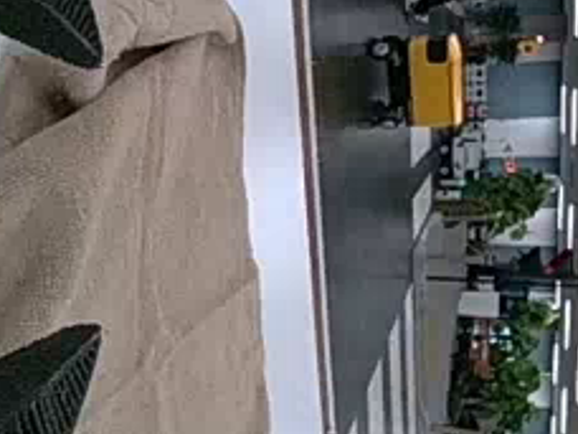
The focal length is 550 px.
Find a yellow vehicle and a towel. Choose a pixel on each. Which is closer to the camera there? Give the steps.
Yellow vehicle: pixel (424, 59), depth ≈ 447.7 cm
Towel: pixel (77, 224), depth ≈ 29.7 cm
Comparison: 29.7 < 447.7
Answer: towel
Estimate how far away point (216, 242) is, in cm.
47.5
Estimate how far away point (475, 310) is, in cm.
1188.4
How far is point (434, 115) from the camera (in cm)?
456.5
